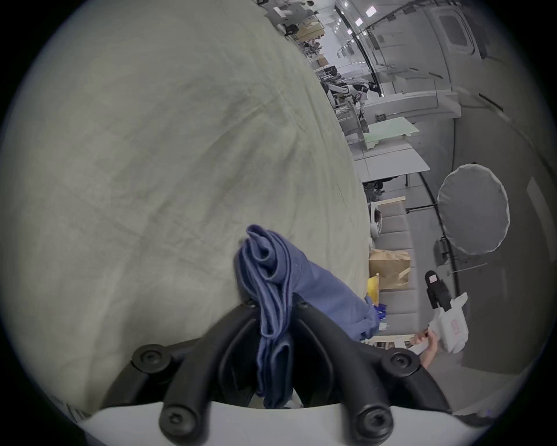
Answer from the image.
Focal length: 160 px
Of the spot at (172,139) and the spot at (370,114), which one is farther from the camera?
the spot at (370,114)
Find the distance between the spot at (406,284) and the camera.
about 2.3 ft
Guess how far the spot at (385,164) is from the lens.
about 9.0 ft
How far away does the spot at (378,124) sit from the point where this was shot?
about 11.2 ft
